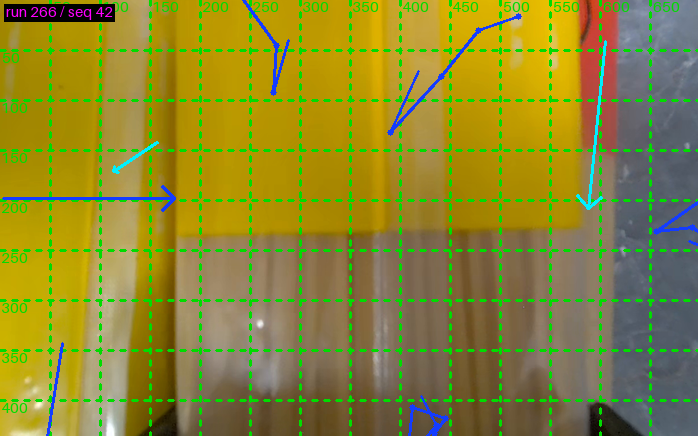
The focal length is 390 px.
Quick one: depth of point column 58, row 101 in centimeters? Looks like 9.5 cm.
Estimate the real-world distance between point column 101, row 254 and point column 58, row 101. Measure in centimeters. 3.4 cm
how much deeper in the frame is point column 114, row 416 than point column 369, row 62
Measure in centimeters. 2.1 cm farther.
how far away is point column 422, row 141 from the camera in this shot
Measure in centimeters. The depth is 7.0 cm.
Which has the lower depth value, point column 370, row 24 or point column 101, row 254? Point column 370, row 24 is in front.
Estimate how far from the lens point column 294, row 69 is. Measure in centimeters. I'd say 7.4 cm.
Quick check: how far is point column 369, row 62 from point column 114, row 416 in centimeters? 8.8 cm
